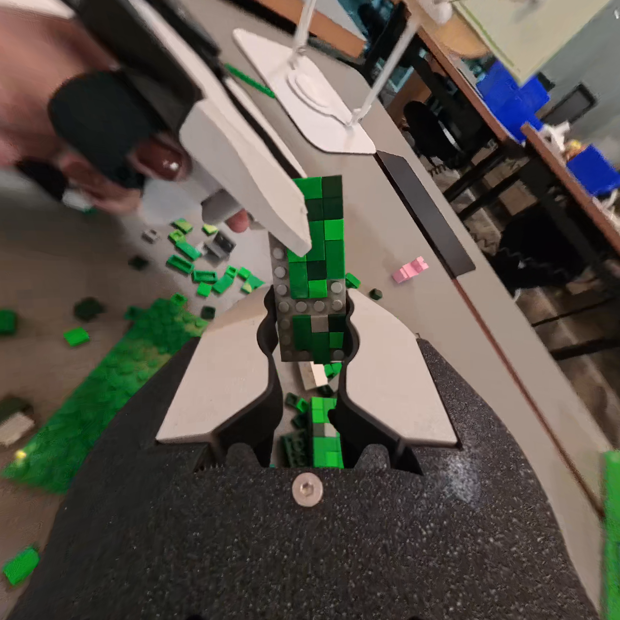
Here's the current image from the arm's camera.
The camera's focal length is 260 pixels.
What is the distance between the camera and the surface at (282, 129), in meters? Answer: 0.32 m
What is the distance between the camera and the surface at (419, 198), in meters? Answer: 0.46 m
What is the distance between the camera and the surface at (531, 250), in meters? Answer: 1.38 m
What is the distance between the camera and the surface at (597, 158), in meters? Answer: 1.16 m
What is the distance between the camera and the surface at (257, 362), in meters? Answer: 0.08 m
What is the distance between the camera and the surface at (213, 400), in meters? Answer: 0.07 m
